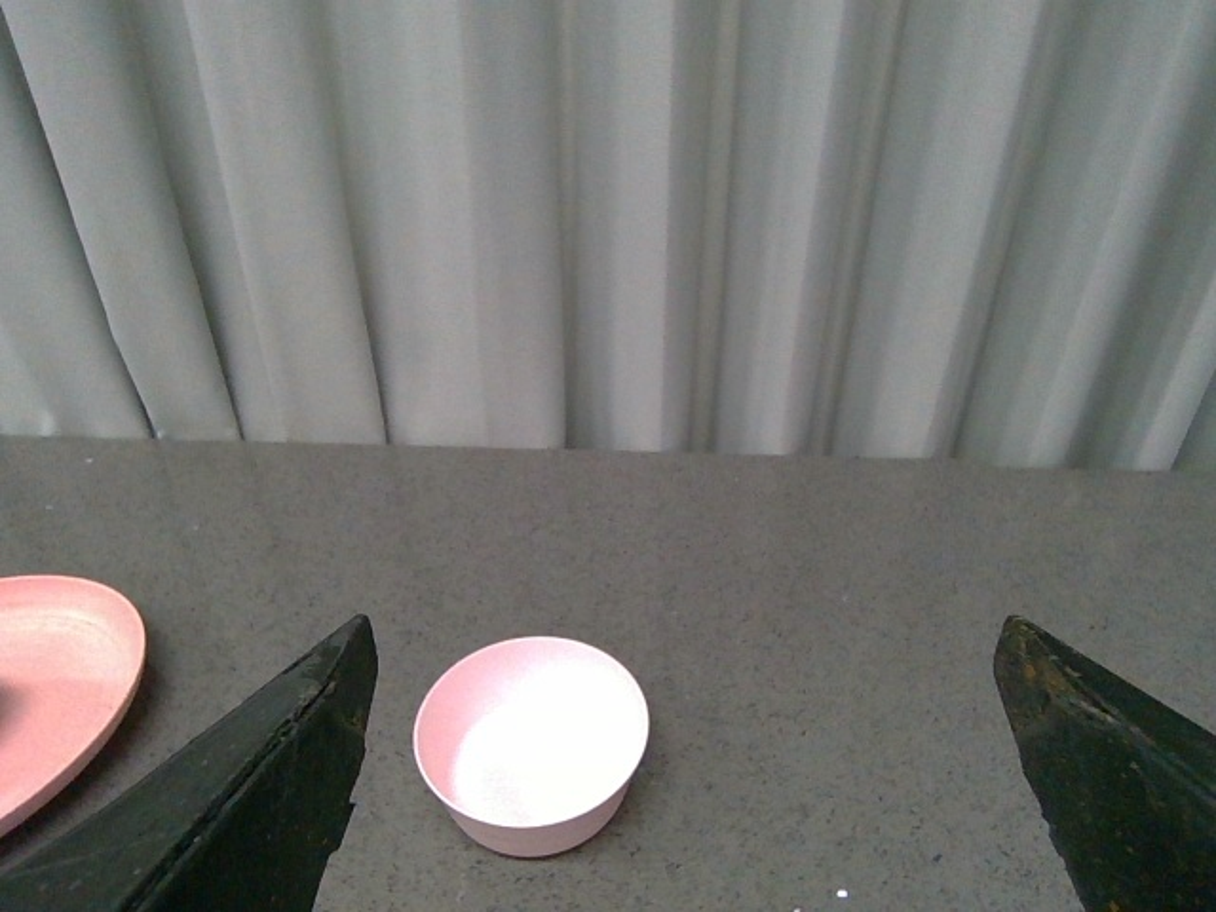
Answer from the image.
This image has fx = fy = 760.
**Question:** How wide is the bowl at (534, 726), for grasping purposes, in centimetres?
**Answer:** roughly 12 cm

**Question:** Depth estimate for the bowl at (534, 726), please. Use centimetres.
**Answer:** roughly 44 cm

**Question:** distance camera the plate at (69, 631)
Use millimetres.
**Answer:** roughly 495 mm

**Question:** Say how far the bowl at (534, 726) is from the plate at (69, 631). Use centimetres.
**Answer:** roughly 32 cm

